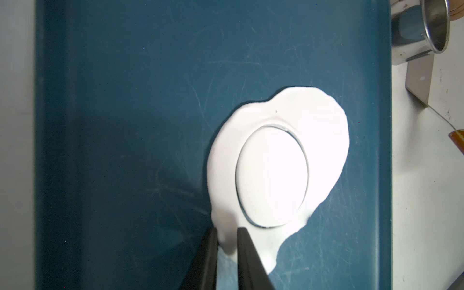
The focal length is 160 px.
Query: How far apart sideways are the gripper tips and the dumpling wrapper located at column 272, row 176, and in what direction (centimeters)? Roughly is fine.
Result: right: 3 cm
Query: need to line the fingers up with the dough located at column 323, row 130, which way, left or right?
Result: right
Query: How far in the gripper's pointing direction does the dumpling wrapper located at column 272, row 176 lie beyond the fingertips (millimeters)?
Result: about 28 mm
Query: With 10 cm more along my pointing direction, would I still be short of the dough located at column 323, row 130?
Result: no
